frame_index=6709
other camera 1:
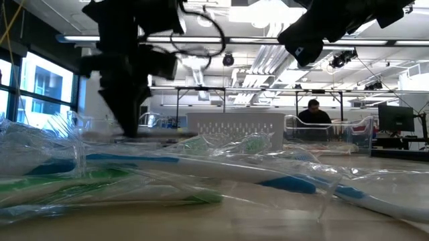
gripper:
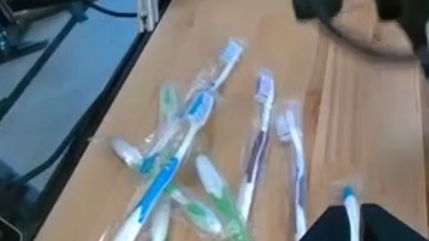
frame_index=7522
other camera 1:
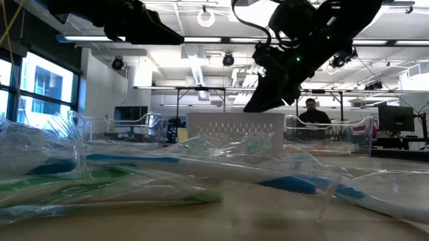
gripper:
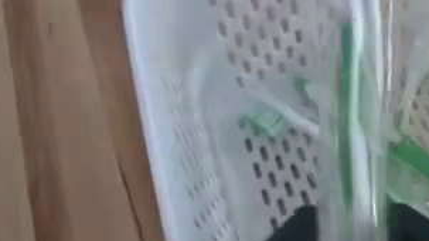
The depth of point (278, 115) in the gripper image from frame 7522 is 20.9 cm.
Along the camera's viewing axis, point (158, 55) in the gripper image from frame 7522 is 17.0 cm out.
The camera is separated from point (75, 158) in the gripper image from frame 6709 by 46.7 cm.
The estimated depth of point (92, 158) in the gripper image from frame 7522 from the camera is 24.5 cm.
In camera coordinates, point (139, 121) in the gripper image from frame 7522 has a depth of 25.1 cm.
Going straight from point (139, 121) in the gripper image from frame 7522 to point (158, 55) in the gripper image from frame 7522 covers 8.6 cm.
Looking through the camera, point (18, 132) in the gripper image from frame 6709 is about 211.5 cm away.
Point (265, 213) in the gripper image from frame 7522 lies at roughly 20.1 cm from the camera.
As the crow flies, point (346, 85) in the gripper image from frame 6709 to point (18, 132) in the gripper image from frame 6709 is 193.6 cm.
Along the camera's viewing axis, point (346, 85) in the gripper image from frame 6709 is 40.6 cm out.
